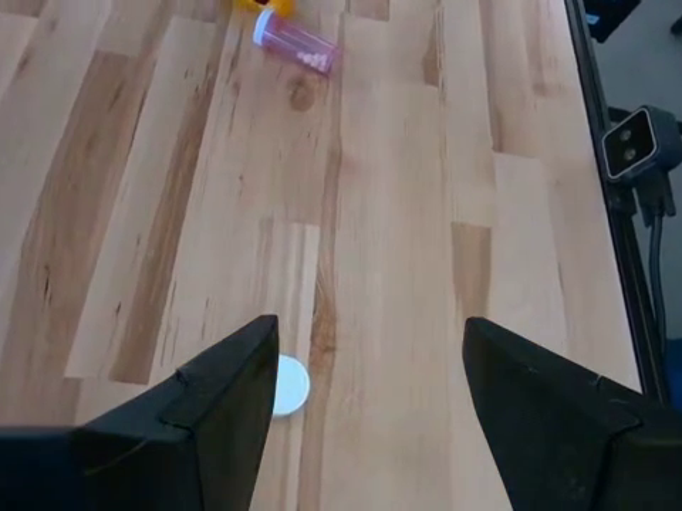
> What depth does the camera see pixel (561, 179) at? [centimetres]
From where the picture was taken, pixel (561, 179) is about 37.0 cm away.
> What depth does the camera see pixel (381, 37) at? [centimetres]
From where the picture was taken, pixel (381, 37) is about 39.3 cm away.
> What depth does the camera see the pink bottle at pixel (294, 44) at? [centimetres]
From where the picture was taken, the pink bottle at pixel (294, 44) is about 36.4 cm away.
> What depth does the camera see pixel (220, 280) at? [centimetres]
From where the picture was taken, pixel (220, 280) is about 28.2 cm away.
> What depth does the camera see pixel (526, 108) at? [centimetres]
From where the picture was taken, pixel (526, 108) is about 39.3 cm away.
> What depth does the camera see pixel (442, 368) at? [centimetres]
From where the picture was taken, pixel (442, 368) is about 28.8 cm away.
